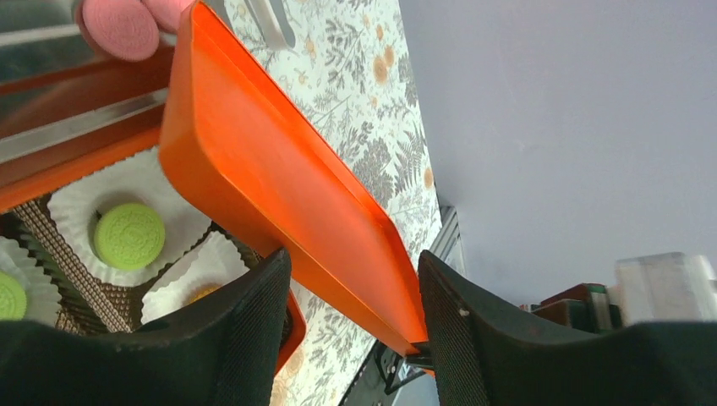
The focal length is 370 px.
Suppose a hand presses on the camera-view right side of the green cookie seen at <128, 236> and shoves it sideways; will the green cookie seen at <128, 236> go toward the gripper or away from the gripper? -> Away from the gripper
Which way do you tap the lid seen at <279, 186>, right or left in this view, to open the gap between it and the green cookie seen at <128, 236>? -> Right
